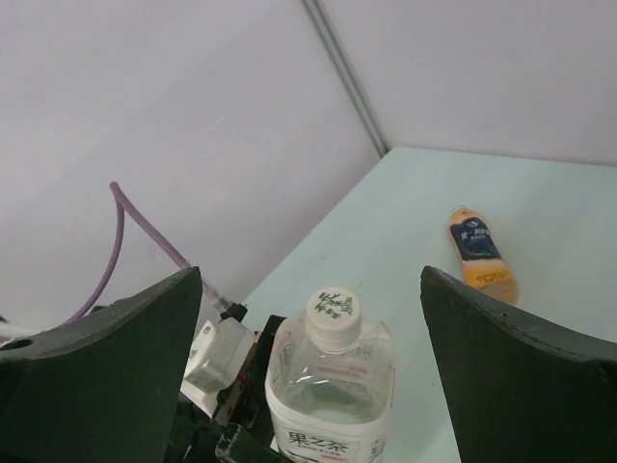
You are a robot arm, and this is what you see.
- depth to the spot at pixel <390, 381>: 9.0 in
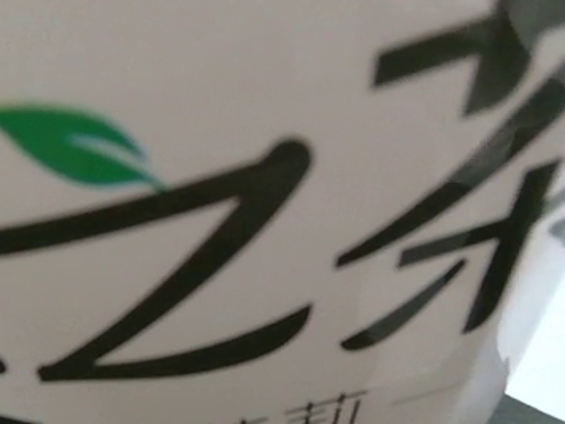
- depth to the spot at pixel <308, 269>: 2.0 in
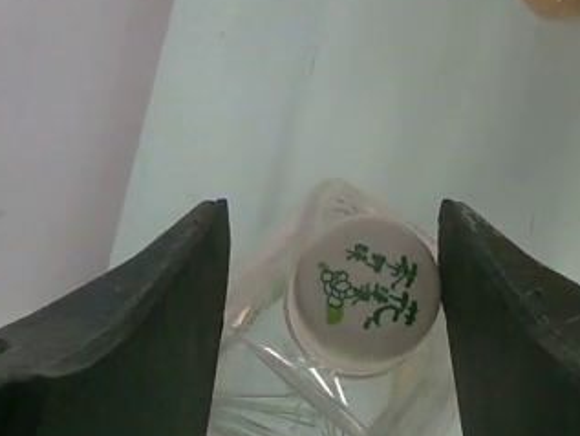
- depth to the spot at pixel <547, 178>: 16.3 in
